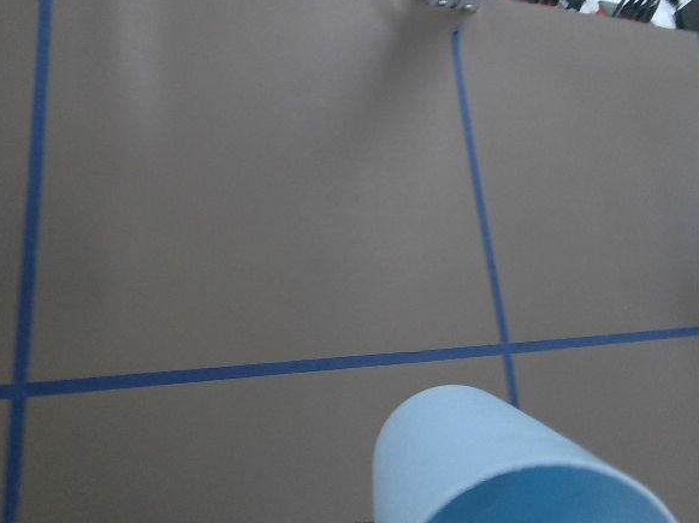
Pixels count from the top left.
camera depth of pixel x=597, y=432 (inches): 21.3
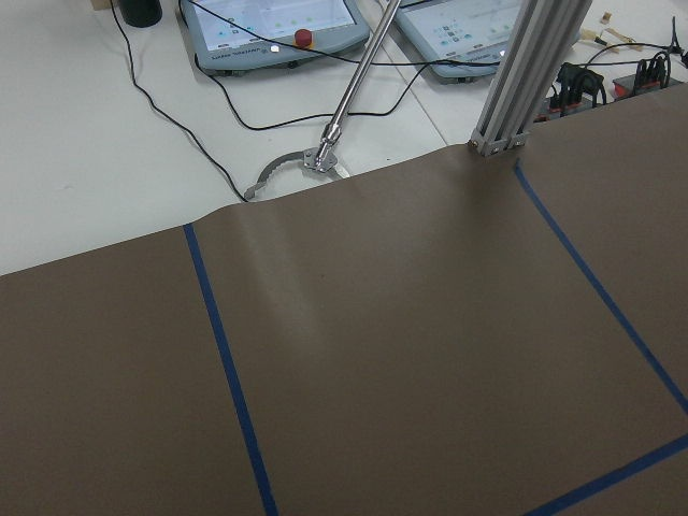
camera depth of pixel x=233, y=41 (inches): 33.0
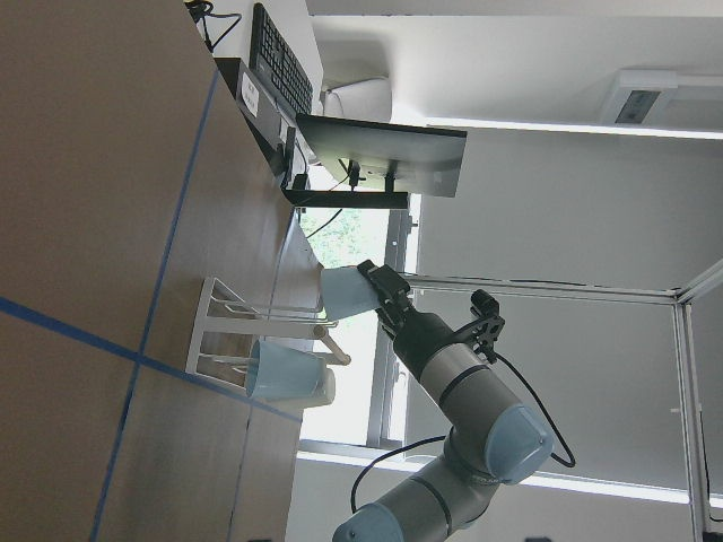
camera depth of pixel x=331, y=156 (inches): 44.9
